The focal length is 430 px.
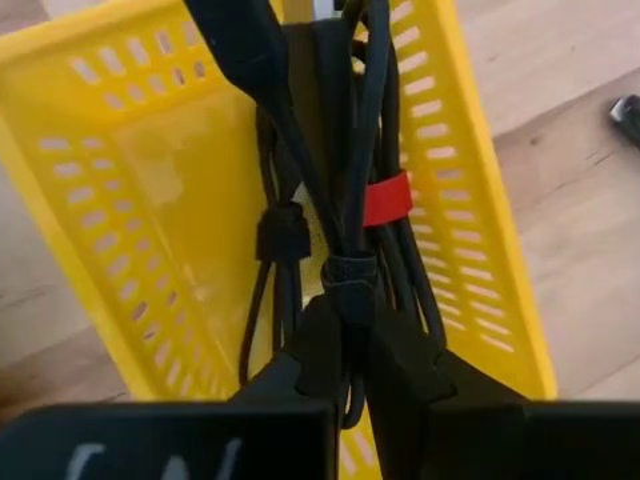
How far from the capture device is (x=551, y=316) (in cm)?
20.7

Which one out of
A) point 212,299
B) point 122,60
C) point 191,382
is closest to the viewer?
point 122,60

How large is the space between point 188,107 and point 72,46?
0.182 feet

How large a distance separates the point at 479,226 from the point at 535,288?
3.68 inches

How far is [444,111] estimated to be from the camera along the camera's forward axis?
0.399 feet

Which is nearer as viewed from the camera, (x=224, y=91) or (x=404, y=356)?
(x=404, y=356)

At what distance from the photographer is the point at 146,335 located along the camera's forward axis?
0.115 metres

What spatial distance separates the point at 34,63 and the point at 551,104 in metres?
0.189

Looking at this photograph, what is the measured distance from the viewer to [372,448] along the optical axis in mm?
192

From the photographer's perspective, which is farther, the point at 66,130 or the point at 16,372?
the point at 16,372

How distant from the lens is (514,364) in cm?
14.1

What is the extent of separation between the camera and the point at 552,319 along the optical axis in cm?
20.7

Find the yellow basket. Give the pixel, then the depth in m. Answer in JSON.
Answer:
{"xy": [84, 200], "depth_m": 0.111}

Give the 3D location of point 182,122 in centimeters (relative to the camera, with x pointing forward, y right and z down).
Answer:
(15.0, -4.8, -4.1)

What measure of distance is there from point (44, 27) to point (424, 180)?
109 millimetres

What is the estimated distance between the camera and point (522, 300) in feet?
0.419

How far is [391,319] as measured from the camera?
0.091 meters

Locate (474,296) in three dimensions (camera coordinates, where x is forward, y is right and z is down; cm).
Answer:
(14.5, 5.2, 1.9)
